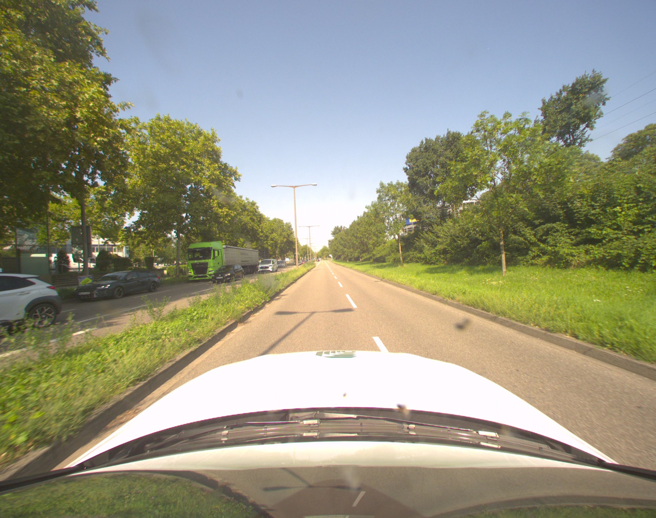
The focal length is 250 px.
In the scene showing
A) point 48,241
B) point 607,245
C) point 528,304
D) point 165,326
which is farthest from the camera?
point 48,241

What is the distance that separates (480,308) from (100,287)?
16487mm

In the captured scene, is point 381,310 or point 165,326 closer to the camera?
point 165,326

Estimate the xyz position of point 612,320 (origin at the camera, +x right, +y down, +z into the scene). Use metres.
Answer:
(4.75, 1.04, 4.16)

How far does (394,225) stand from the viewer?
81.6 ft

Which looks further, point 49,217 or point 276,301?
point 49,217

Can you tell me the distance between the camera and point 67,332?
5.83 metres

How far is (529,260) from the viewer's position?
13308mm

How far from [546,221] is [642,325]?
1284cm

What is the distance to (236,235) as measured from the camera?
37.9 meters

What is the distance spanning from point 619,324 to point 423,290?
21.6 feet

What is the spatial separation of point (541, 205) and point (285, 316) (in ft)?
48.2

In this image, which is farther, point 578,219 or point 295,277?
point 295,277

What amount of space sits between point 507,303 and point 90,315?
1253 cm

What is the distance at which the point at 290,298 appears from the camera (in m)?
10.1

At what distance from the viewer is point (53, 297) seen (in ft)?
21.6

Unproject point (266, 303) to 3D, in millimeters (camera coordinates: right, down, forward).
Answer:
(-2343, 1599, 8733)

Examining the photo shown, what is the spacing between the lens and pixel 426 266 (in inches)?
863

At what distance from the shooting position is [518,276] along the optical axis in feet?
35.3

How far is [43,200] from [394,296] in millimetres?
18324

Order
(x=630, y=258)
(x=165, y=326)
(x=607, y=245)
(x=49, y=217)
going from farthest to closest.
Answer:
(x=49, y=217)
(x=607, y=245)
(x=630, y=258)
(x=165, y=326)

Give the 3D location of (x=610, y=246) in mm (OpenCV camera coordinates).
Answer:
(10993, -432, 9706)

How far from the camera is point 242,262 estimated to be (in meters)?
30.8
